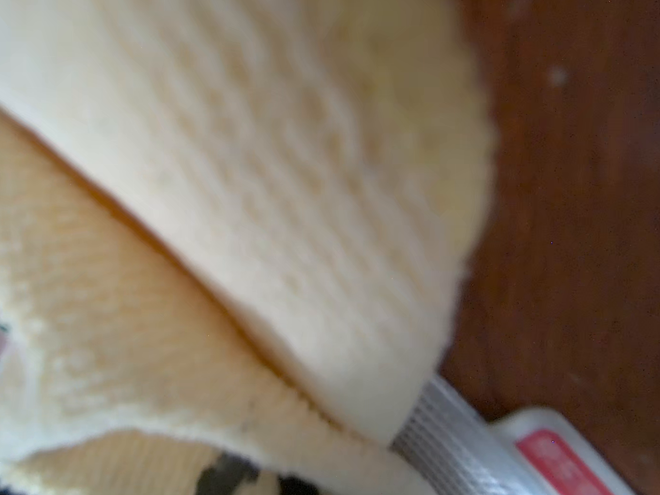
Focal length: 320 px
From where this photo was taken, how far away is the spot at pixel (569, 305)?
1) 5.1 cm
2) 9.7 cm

1)

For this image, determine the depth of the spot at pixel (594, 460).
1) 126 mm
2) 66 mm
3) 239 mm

2)

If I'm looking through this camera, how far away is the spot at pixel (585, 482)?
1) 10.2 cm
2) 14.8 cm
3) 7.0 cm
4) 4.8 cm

3)

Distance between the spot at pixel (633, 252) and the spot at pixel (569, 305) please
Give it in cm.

1.0 cm

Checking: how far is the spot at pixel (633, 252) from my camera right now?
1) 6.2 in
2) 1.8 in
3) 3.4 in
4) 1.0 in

2)

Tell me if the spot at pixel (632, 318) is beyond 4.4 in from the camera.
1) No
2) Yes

1)

